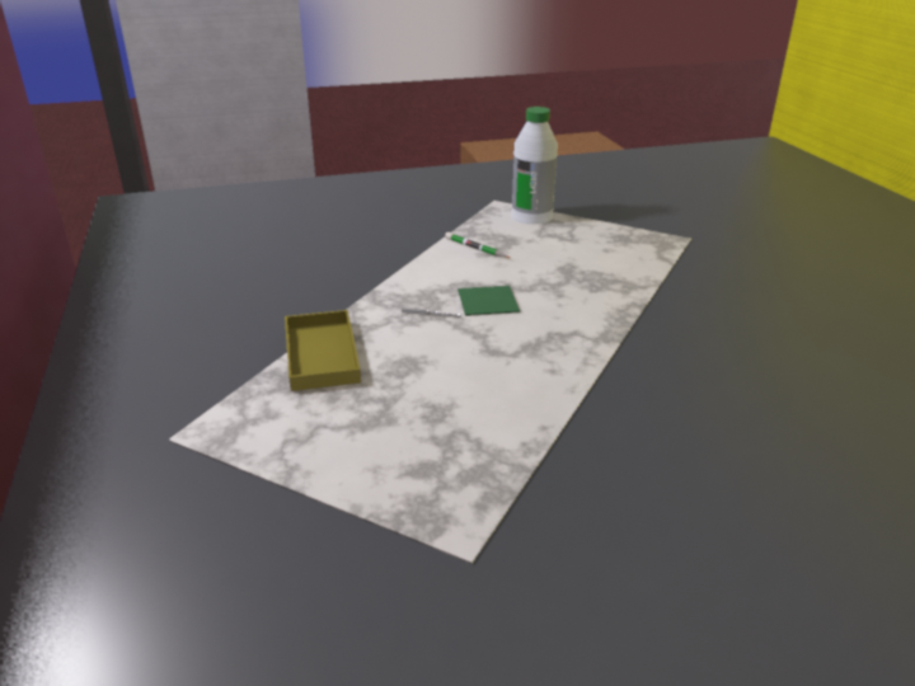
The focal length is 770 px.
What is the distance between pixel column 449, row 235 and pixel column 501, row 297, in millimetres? About 173 millimetres
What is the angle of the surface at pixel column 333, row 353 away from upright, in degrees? About 90°
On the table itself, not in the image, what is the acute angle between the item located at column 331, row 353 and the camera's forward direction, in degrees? About 13°
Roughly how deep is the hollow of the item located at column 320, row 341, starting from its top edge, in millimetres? About 14 millimetres
